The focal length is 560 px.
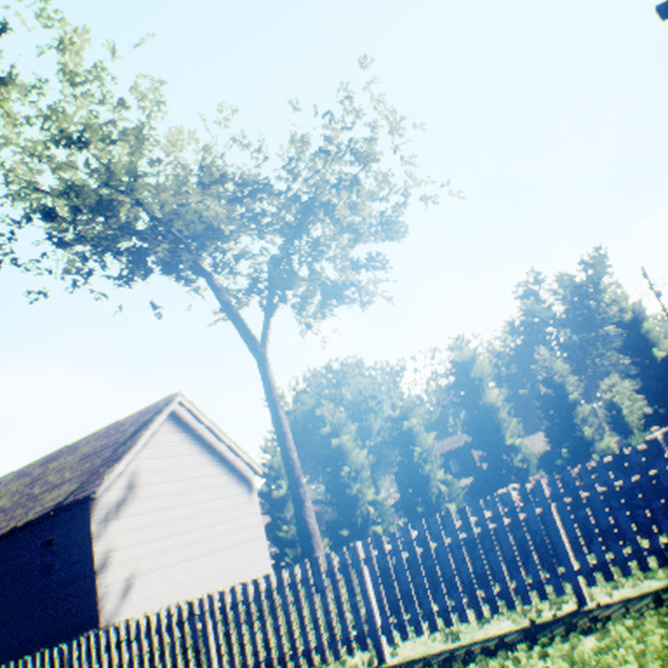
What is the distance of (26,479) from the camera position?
1305 inches

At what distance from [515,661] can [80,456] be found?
29.1m

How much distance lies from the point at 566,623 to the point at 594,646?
1072 millimetres

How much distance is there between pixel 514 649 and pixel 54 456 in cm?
3275

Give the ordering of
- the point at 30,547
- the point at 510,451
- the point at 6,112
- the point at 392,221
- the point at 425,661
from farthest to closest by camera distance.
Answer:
1. the point at 510,451
2. the point at 30,547
3. the point at 392,221
4. the point at 6,112
5. the point at 425,661

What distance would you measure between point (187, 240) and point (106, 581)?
13657mm

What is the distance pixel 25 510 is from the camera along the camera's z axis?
28449mm

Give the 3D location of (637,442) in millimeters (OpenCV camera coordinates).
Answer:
(26772, 9416, 47174)

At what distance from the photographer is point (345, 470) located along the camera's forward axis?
134 feet

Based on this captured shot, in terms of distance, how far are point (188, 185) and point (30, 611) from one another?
61.6 ft

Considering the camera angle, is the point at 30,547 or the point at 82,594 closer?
the point at 82,594

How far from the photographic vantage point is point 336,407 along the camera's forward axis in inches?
1685

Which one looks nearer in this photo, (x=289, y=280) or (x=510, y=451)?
(x=289, y=280)

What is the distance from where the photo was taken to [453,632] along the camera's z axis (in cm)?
764

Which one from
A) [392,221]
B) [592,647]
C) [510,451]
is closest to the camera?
[592,647]

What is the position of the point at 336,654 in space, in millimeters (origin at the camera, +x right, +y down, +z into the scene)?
(132, 4061, 7971)

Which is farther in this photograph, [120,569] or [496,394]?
[496,394]

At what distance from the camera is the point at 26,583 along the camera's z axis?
87.6ft

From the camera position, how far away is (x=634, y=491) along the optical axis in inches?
247

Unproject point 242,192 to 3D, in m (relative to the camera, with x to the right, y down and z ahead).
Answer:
(-3.79, -6.26, 24.24)

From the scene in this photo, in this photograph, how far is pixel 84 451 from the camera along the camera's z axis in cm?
3141

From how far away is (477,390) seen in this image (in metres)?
36.7

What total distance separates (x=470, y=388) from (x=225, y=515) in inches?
645
